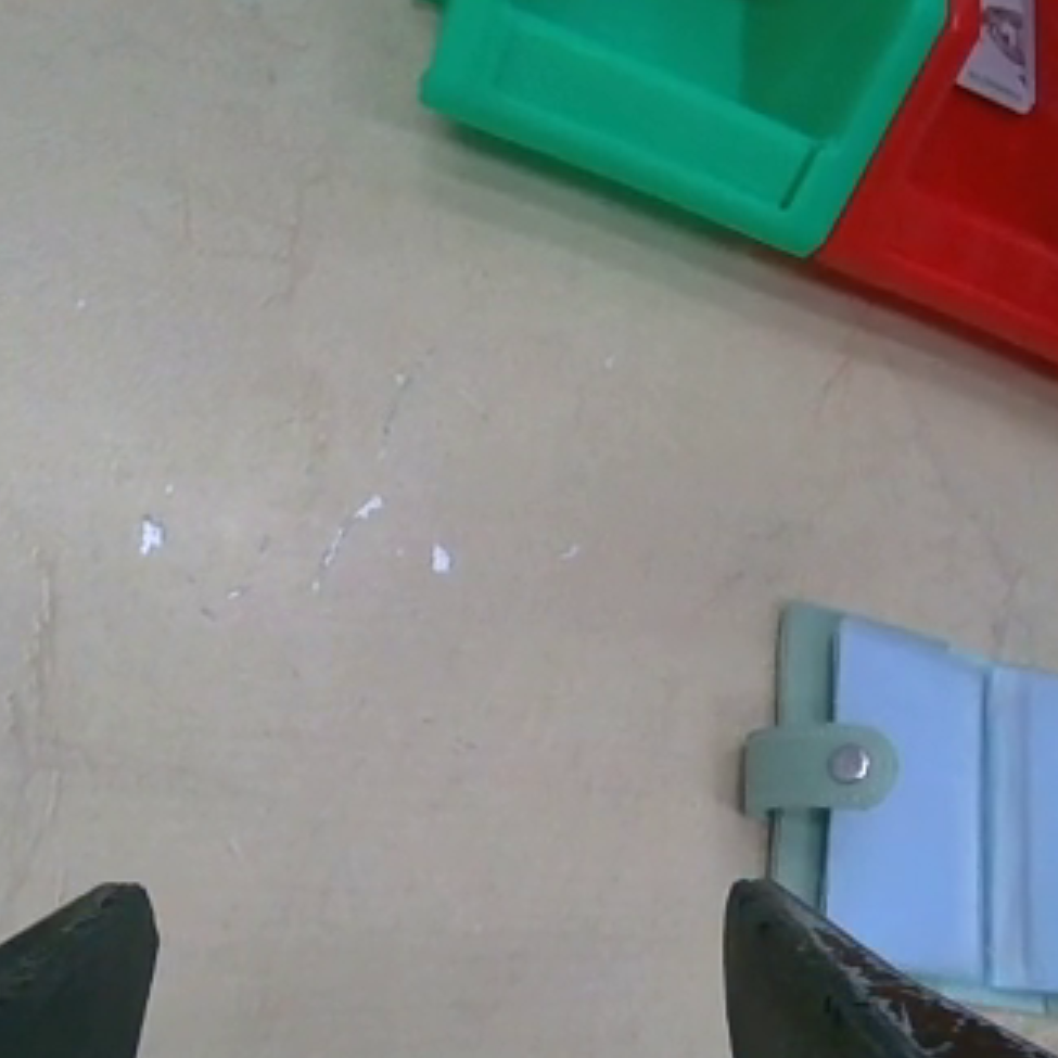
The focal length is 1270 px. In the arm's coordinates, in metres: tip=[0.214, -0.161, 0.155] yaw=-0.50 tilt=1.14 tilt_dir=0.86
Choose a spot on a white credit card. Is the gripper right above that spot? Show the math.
White credit card: pixel (997, 69)
Going straight down, the gripper lands at: (188, 967)
Error right in the picture: about 0.255 m
Error up in the picture: about 0.311 m
Picture right, in the arm's axes = (cos(yaw), sin(yaw)) = (cos(-0.50), sin(-0.50)) = (0.878, -0.479)
Picture up, in the arm's axes = (-sin(yaw), cos(yaw)) = (0.479, 0.878)
Move = error right * picture right + error up * picture up = 0.255 * (0.878, -0.479) + 0.311 * (0.479, 0.878) = (0.373, 0.151) m
Goal = tip + move = (0.214, -0.161) + (0.373, 0.151) = (0.587, -0.010) m
Distance to move = sqrt(0.373^2 + 0.151^2) = 0.402 m
Lined up (within 0.02 m)? 0.402 >= 0.02, so no
